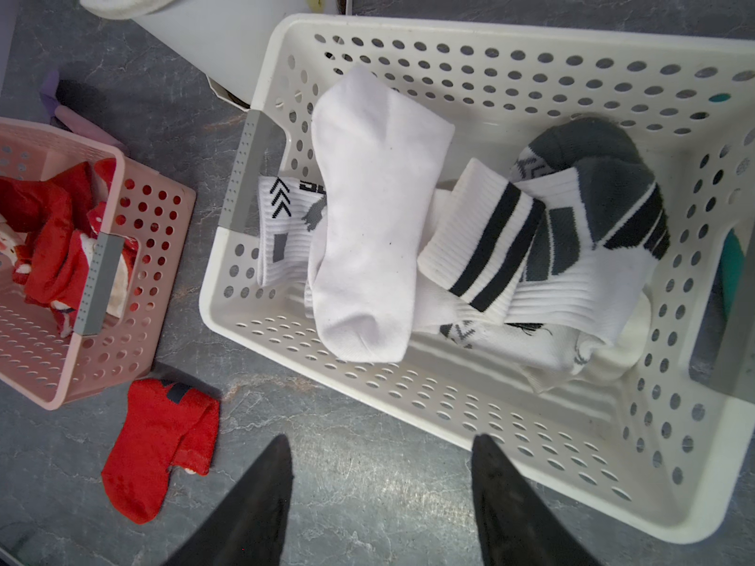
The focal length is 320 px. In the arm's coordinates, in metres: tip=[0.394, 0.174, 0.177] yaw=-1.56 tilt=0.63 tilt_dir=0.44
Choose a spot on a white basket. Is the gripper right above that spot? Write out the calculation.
White basket: pixel (463, 417)
Spot straight below the gripper: (438, 370)
Gap right in the picture ≈ 0.020 m
Gap up in the picture ≈ -0.016 m
Picture right, in the arm's axes = (cos(yaw), sin(yaw)) = (cos(-1.56), sin(-1.56)) = (0.011, -1.000)
Picture up, in the arm's axes = (-sin(yaw), cos(yaw)) = (1.000, 0.011)
Move = gap right × picture right + gap up × picture up = 0.020 × (0.011, -1.000) + (-0.016) × (1.000, 0.011) = (-0.016, -0.020) m
New position = tip + move = (0.394, 0.174) + (-0.016, -0.020) = (0.378, 0.154) m
Distance to move = √((-0.016)² + (-0.020)²) = 0.026 m
Lined up (within 0.02 m)? 0.026 ≥ 0.02, so no
